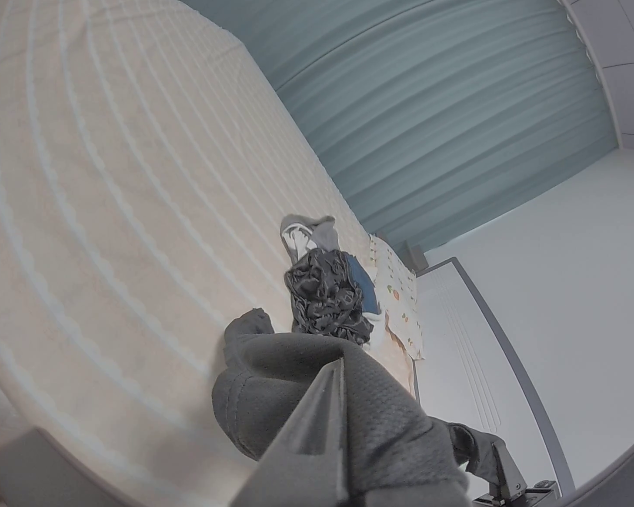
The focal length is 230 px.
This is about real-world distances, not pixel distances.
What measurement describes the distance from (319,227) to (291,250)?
0.10 meters

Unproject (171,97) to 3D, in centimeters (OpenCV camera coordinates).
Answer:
(-35.2, -35.7, 41.8)

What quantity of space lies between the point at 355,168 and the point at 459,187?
815mm

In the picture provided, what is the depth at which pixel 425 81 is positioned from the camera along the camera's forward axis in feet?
3.94

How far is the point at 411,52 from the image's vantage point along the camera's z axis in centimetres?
113.2

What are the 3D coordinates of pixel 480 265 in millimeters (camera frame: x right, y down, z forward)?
(1005, 81, 1176)

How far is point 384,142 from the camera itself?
1462mm

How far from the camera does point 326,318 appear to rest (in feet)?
1.64

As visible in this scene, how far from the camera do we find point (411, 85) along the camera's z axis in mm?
1240

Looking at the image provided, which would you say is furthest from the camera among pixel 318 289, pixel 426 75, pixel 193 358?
pixel 426 75

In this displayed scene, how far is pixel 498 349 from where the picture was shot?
693mm

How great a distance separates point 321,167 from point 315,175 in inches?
8.27

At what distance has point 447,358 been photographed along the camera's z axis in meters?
0.82

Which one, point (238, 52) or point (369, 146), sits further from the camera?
point (369, 146)

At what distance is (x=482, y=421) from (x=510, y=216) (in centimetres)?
151.6

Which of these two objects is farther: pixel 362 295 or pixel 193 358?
pixel 362 295

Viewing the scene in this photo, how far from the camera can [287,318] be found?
461 millimetres

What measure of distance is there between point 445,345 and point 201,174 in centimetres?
111.0

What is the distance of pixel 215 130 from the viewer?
0.53m

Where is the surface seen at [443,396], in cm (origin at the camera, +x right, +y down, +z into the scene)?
(47.2, 56.4, 69.9)

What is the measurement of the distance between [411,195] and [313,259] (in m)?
1.36

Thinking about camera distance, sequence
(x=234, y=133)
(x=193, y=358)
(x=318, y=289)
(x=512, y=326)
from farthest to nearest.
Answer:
1. (x=512, y=326)
2. (x=234, y=133)
3. (x=318, y=289)
4. (x=193, y=358)
